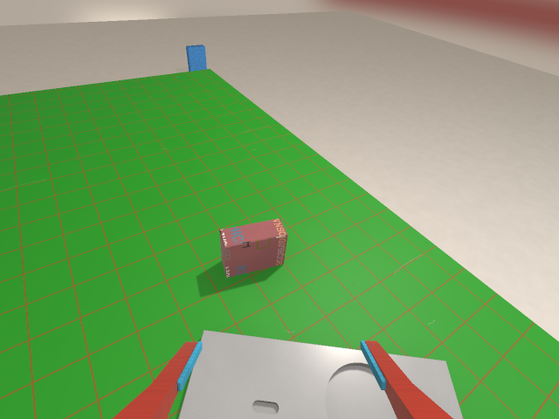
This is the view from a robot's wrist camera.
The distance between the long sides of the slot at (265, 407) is 0.6 centimetres.
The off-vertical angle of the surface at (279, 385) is 90 deg.
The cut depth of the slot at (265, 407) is 0.3 centimetres.
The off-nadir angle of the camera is 47 deg.
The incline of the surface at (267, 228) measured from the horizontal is 0 deg.
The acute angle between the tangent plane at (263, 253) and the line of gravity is 0 deg.
